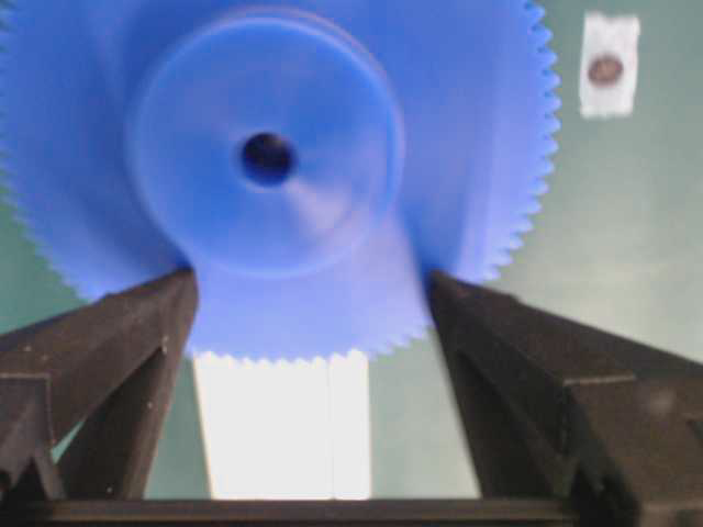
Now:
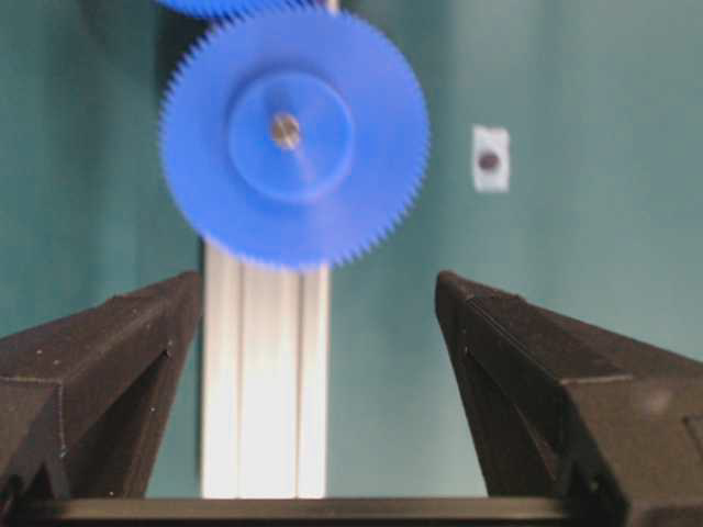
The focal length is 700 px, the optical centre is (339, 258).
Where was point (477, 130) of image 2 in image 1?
[590, 22]
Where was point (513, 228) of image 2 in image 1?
[634, 170]
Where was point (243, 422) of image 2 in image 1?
[261, 429]
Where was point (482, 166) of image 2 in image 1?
[595, 79]
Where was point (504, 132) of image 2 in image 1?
[633, 20]
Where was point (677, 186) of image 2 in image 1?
out of view
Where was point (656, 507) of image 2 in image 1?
on the gripper
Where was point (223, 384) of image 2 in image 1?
[230, 389]
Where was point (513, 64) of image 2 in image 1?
out of view
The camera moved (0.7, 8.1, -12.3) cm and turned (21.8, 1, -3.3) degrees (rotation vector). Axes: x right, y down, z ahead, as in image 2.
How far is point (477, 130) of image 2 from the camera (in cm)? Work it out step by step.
In image 1: (590, 22)
Lens distortion: small
Without the rotation = (590, 22) rotated by (-21.8, -1, 3.3) degrees = (570, 311)
Shift in y = 311 − 130 = 181 px
Pixels from centre = 311 − 258 = 53 px
Depth = (focal length × move down − pixels from centre × move ahead) ÷ shift = (700 × 8.1 − 53 × (-12.3)) ÷ 181 = (5670 − (-651.9)) ÷ 181 = 6321.9 ÷ 181 = 34.9 cm
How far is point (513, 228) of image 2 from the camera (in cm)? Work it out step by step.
In image 1: (634, 170)
Lens distortion: small
Without the rotation = (634, 170) rotated by (-21.8, -1, 3.3) degrees = (625, 458)
Shift in y = 458 − 228 = 230 px
Pixels from centre = 458 − 258 = 200 px
Depth = (focal length × move down − pixels from centre × move ahead) ÷ shift = (700 × 8.1 − 200 × (-12.3)) ÷ 230 = (5670 − (-2460)) ÷ 230 = 8130 ÷ 230 = 35.3 cm
